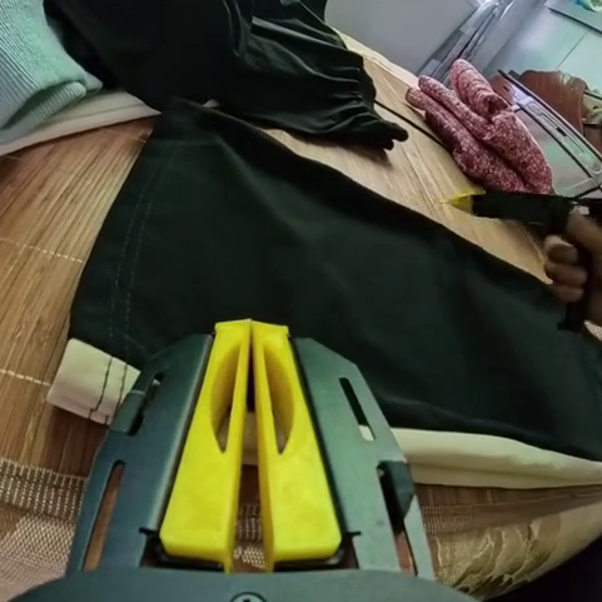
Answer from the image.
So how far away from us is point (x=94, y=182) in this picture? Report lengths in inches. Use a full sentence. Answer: Measured from the camera, point (x=94, y=182) is 10.9 in away.
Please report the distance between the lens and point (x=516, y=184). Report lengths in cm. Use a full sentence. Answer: From the lens, point (x=516, y=184) is about 98.7 cm away.
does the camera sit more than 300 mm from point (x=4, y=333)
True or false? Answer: False
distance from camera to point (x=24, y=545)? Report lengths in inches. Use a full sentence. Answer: The depth of point (x=24, y=545) is 4.5 in.
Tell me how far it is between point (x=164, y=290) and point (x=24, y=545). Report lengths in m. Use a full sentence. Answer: The real-world distance between point (x=164, y=290) and point (x=24, y=545) is approximately 0.183 m.
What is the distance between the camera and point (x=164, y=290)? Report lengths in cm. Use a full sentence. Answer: The range from the camera to point (x=164, y=290) is 23.4 cm.
